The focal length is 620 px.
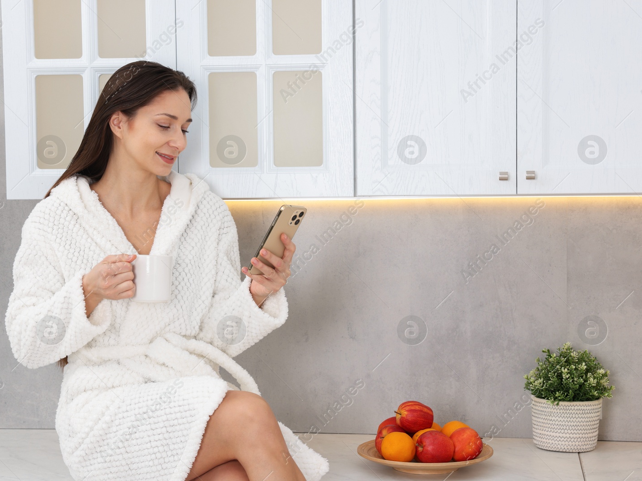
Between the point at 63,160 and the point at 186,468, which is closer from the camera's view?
the point at 186,468

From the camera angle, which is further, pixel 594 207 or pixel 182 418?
pixel 594 207

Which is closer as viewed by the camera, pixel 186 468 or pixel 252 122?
pixel 186 468

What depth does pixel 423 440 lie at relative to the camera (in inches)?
56.0

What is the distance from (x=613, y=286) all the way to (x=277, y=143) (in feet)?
3.19

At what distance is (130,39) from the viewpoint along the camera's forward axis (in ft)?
4.93

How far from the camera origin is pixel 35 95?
1.52 meters

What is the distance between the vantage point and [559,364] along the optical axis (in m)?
1.57

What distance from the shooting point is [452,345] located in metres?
1.73

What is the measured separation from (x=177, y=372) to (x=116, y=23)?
0.84 metres

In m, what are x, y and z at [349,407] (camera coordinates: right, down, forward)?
(0.08, 0.47, 1.77)

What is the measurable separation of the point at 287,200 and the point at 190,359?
1.77 feet

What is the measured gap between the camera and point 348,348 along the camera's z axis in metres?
1.76

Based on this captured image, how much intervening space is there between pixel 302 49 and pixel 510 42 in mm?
475

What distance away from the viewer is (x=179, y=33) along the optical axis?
148 cm

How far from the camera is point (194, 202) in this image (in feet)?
4.85

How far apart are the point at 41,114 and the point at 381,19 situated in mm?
853

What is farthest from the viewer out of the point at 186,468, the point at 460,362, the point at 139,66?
the point at 460,362

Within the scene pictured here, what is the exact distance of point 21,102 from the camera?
4.98 ft

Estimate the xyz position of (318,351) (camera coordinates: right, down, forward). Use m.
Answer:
(-0.01, 0.32, 1.77)

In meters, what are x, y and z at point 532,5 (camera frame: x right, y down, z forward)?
(0.47, -0.53, 1.40)

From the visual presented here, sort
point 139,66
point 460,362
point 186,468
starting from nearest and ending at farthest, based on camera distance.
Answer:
point 186,468 < point 139,66 < point 460,362

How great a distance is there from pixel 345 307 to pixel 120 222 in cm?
66
